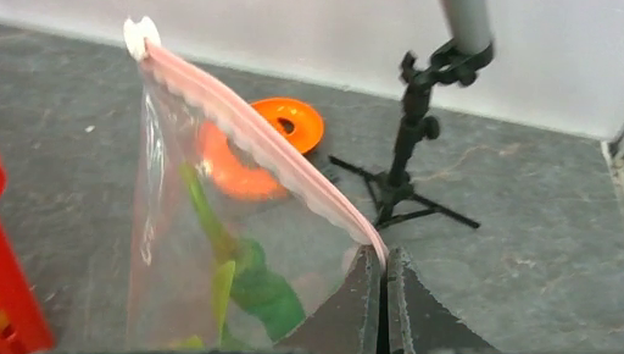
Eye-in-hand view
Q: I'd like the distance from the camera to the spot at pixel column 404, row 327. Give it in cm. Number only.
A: 8.6
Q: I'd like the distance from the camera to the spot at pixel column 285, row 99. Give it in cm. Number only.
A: 64.3
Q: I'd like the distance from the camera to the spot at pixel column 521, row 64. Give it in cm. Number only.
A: 65.1
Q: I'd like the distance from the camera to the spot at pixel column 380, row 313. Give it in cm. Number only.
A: 9.4
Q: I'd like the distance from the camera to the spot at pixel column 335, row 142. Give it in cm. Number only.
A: 64.6
